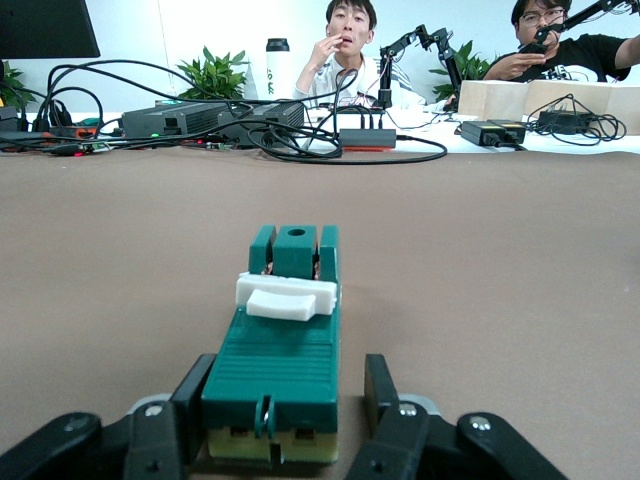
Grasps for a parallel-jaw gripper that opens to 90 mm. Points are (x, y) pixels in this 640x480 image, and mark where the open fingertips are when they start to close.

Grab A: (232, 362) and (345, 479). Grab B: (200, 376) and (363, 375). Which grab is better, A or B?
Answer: B

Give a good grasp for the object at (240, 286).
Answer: [[197, 373], [368, 376]]

